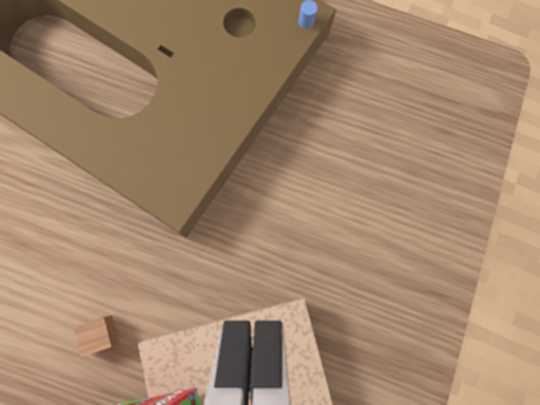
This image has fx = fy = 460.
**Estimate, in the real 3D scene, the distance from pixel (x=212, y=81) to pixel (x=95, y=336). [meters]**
0.167 m.

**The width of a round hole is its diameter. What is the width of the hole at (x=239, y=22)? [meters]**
0.021 m.

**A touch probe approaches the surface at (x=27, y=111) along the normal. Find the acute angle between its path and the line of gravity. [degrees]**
0 deg.

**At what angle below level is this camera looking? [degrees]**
78 deg.

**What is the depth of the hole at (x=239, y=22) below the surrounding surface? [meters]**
0.010 m.

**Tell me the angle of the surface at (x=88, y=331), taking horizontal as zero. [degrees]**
0 deg.

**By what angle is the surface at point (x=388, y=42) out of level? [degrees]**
0 deg.

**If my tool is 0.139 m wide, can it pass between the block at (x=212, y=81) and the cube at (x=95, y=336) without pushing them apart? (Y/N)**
N.

